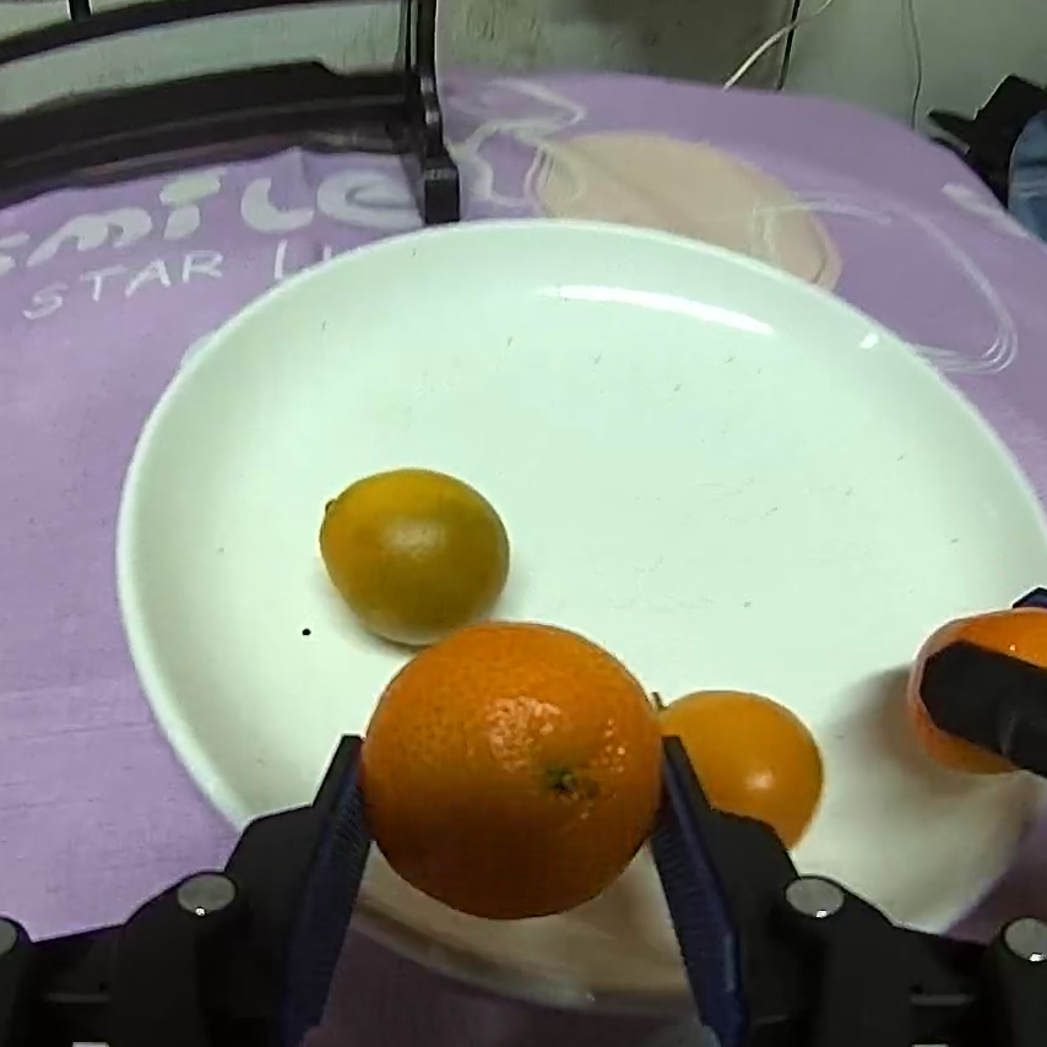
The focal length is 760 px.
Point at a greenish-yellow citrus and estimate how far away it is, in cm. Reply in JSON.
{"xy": [413, 552], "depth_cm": 15.3}
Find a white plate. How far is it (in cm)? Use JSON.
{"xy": [693, 372], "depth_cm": 25.3}
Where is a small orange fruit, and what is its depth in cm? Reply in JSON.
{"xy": [754, 764], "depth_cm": 12.9}
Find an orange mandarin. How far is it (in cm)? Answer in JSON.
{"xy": [497, 752], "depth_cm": 9.5}
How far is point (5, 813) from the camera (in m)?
0.140
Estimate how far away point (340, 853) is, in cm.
9.2
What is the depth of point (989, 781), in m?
0.144
